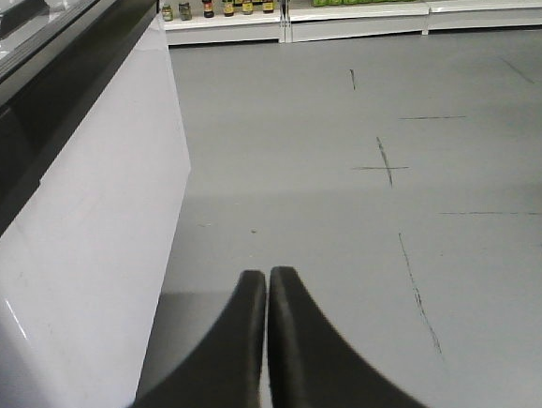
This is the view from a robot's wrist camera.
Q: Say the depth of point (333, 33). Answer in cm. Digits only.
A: 303.1
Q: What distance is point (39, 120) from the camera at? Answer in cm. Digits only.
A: 38.8
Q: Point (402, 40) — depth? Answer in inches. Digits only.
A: 116.0
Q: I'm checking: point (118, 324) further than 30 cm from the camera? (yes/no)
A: yes
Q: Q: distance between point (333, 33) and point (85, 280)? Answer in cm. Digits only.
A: 285.6
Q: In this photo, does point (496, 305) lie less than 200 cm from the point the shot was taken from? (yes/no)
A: yes
